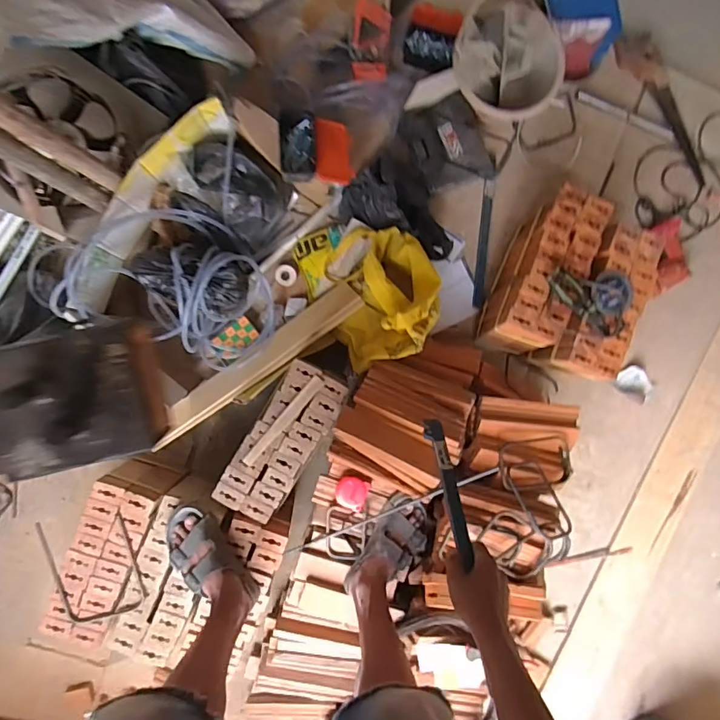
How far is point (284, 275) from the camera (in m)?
1.218
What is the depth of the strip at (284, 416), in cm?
102.1
